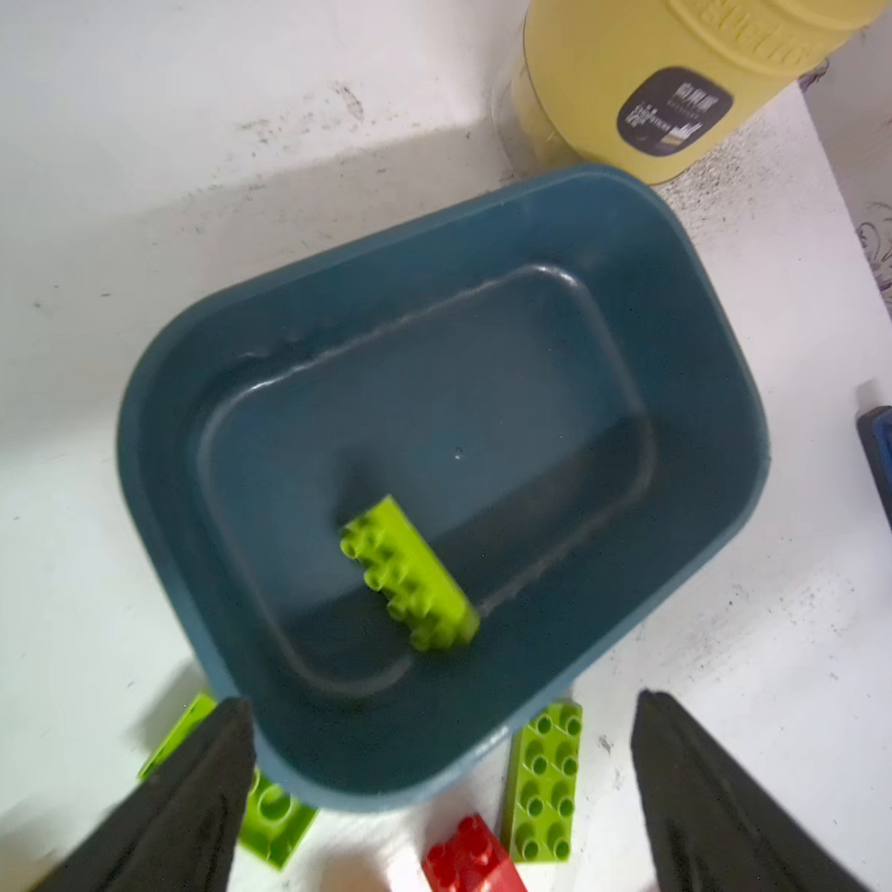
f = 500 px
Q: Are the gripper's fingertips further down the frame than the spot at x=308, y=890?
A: No.
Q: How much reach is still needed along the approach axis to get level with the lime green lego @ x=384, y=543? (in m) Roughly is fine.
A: 0.11
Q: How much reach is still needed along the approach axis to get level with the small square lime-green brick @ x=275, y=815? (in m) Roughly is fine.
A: 0.05
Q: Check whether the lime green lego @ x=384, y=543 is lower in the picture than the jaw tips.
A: No.
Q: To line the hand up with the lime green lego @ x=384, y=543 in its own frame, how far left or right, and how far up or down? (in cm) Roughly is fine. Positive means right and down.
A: [-2, 4]
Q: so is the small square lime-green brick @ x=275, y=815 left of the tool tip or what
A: Yes.
